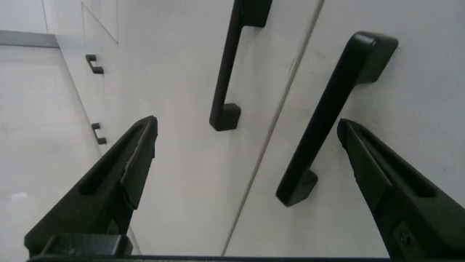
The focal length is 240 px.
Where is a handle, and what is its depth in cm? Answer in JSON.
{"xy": [370, 46], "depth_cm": 10.0}
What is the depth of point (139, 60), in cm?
37.2
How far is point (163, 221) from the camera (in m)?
0.394
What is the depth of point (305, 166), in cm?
13.9
